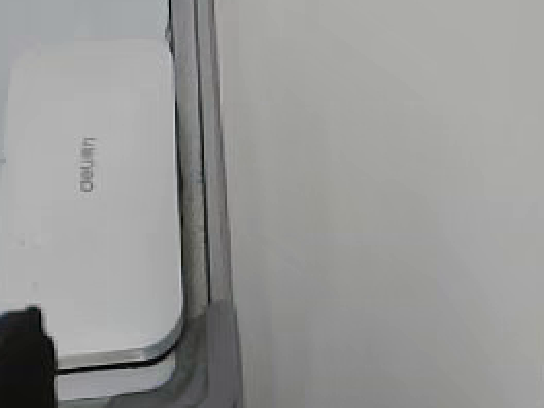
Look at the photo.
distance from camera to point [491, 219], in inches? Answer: The depth is 15.6 inches.
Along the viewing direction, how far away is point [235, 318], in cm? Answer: That's 35.7 centimetres.
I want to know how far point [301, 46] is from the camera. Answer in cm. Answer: About 44.7 centimetres.
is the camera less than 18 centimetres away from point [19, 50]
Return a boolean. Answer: false
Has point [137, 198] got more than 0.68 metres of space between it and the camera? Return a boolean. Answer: false
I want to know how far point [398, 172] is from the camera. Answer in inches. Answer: About 16.1 inches.
